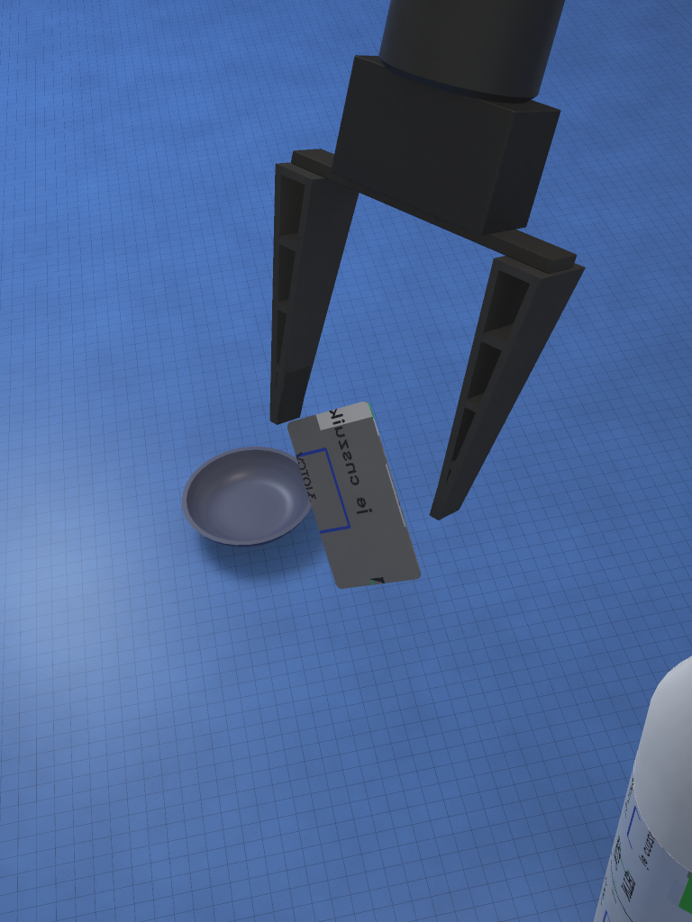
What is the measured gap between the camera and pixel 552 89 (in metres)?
1.079

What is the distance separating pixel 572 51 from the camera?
1.133 m

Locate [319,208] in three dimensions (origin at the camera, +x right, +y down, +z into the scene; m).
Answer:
(-0.012, -0.110, 0.480)

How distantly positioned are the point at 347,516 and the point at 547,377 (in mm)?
306

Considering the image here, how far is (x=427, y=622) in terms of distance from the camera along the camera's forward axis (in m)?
0.641

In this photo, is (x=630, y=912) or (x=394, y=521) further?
(x=394, y=521)

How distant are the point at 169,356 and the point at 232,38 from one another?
53.5cm

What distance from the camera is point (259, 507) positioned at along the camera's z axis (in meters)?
0.707

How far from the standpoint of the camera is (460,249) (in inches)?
35.41

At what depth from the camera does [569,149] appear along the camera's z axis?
1000mm

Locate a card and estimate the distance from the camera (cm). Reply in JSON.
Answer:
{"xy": [353, 497], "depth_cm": 52.2}

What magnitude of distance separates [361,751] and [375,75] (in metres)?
0.342

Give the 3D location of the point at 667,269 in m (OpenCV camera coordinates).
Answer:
(0.252, -0.150, 0.865)

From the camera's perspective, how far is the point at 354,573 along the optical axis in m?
0.534

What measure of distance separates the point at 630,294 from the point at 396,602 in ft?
1.126

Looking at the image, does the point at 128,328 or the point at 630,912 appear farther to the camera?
the point at 128,328

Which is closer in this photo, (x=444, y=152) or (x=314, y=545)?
(x=444, y=152)

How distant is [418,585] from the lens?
0.660 meters
